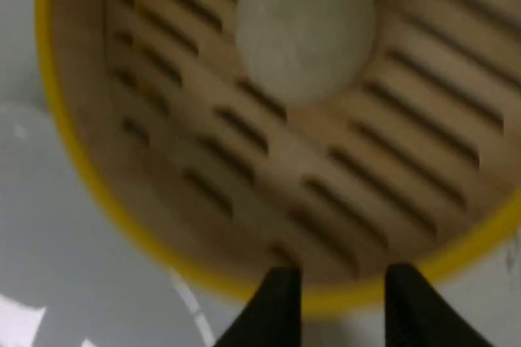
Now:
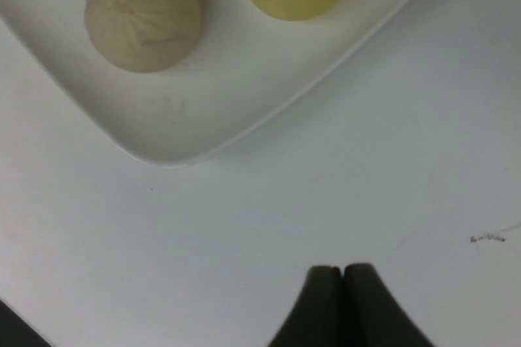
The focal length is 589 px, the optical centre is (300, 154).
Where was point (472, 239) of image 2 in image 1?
out of view
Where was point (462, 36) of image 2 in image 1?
out of view
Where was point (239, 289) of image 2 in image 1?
out of view
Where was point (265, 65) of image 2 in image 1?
out of view
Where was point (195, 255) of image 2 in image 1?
out of view
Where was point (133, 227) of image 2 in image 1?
out of view
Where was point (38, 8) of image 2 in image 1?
out of view
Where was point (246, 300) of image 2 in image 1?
out of view
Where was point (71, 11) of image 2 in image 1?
out of view
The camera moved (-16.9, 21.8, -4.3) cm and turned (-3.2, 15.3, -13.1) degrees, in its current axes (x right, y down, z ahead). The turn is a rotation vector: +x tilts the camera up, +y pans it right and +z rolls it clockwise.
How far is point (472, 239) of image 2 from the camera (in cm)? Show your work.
Match in image 1: out of view, so can't triangulate
Depth ≈ 27.2 cm
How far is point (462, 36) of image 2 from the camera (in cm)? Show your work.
Match in image 1: out of view, so can't triangulate
Depth ≈ 27.6 cm
